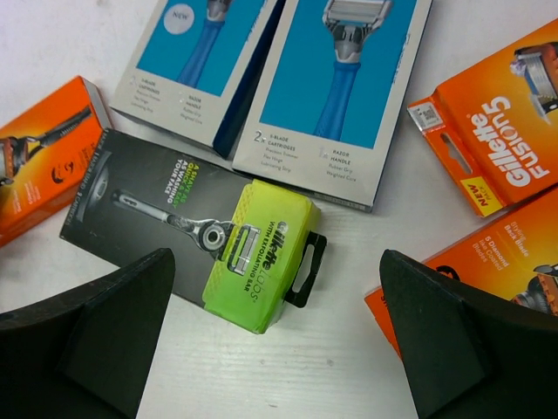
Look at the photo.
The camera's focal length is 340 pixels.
Question: Assuming the lens faces north, is the pile orange pack at [508, 259] east or west of the light blue pack at [320, 126]?
Answer: East

Question: Would nudging the pile orange pack at [508, 259] a little to the right in the camera's view make the gap between the pile orange pack at [508, 259] and the gripper larger or smaller?
Answer: Larger

